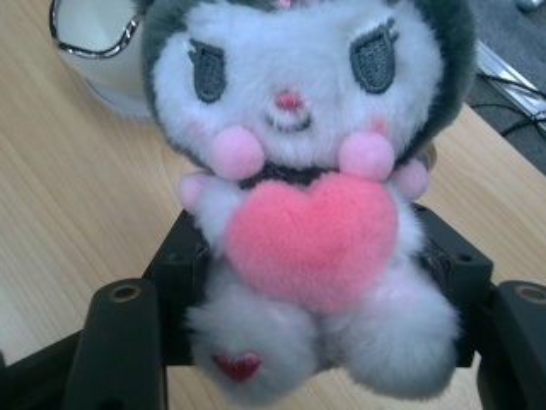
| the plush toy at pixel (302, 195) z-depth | 0.07 meters |
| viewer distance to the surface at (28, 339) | 0.30 meters |
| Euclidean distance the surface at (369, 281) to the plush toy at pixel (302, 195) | 0.02 meters |
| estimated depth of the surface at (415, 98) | 0.07 meters |
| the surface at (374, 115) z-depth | 0.07 meters |
